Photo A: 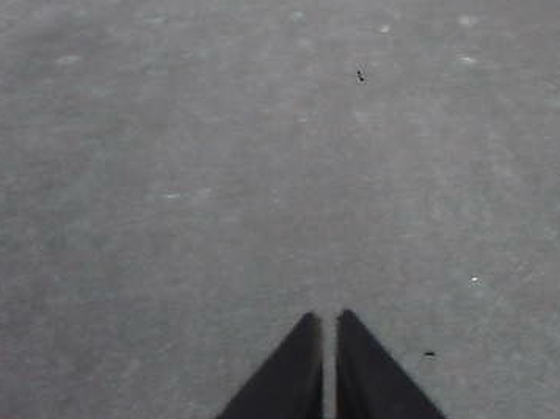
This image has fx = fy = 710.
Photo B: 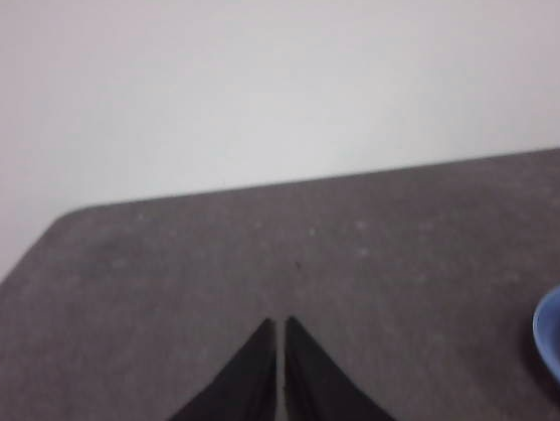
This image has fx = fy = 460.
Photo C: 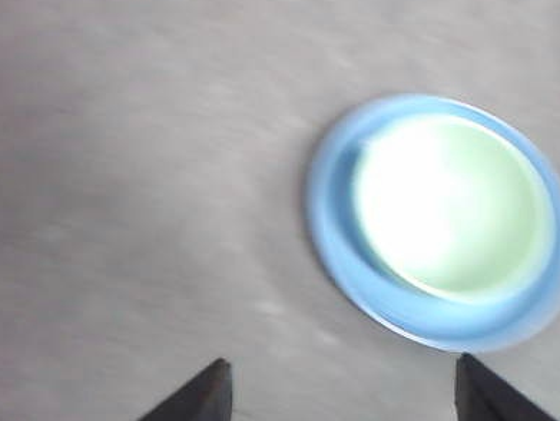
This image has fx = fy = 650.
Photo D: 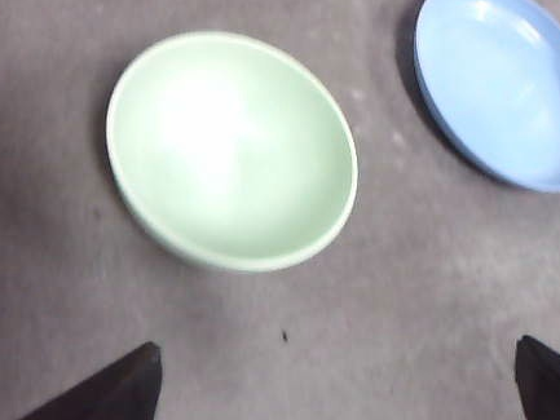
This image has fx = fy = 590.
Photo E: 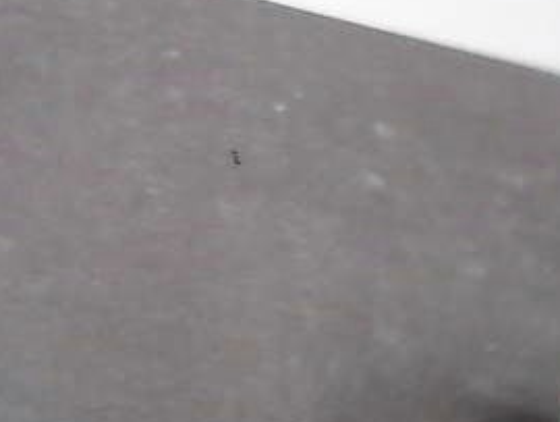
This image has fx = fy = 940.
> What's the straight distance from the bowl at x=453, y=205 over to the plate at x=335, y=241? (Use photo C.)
approx. 11 centimeters
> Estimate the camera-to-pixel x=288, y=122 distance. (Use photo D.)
approx. 36 centimeters
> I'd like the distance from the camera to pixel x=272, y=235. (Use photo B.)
approx. 58 centimeters
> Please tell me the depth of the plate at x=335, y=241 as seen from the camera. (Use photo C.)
approx. 45 centimeters
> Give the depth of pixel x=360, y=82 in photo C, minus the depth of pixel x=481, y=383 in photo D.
15 centimeters
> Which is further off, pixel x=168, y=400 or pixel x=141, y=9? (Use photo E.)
pixel x=141, y=9
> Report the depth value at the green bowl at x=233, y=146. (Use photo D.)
approx. 37 centimeters
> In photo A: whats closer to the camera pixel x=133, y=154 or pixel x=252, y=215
pixel x=252, y=215
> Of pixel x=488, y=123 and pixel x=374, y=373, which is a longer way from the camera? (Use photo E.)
pixel x=488, y=123
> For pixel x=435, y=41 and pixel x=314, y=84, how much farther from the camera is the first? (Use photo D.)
approx. 12 centimeters
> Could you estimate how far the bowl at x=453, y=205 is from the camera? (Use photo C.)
approx. 49 centimeters
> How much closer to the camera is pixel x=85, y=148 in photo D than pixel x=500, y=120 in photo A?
6 centimeters
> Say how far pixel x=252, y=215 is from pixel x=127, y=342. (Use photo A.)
approx. 9 centimeters
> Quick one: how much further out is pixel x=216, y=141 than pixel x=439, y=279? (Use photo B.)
approx. 25 centimeters
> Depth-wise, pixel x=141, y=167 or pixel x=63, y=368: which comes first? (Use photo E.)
pixel x=63, y=368
